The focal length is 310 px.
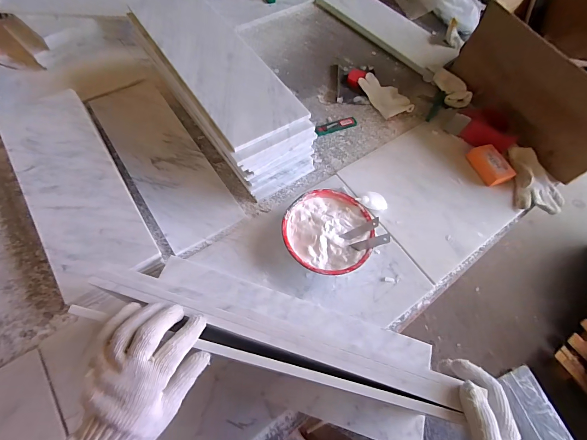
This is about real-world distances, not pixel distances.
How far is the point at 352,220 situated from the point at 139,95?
2.003 ft

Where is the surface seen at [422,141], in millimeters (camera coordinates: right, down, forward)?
(320, -196, 760)

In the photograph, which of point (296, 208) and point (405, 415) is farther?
point (296, 208)

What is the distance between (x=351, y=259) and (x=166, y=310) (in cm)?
32.7

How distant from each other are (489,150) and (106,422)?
0.836m

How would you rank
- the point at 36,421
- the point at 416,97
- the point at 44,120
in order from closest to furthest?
1. the point at 36,421
2. the point at 44,120
3. the point at 416,97

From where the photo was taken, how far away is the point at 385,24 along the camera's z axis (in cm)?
99.2

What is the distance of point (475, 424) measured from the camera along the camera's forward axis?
30.1 centimetres

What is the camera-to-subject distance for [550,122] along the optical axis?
2.363 feet

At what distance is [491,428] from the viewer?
0.297 metres

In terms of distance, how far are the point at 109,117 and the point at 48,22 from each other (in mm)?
296

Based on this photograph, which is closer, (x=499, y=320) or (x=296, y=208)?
(x=296, y=208)

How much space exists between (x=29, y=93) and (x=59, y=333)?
21.55 inches

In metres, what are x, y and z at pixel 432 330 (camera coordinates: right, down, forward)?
(0.604, 0.480, 1.333)

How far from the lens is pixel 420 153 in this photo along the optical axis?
74.2 cm

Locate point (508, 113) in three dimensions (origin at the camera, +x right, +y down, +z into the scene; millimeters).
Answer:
(519, -259, 740)

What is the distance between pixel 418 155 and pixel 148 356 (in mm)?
692

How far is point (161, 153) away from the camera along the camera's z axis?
0.669 metres

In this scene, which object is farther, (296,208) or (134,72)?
(134,72)

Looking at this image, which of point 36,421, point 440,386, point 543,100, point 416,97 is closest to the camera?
point 440,386

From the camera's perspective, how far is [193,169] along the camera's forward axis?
25.92 inches

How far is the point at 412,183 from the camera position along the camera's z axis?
0.702m

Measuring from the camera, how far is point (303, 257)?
540 mm
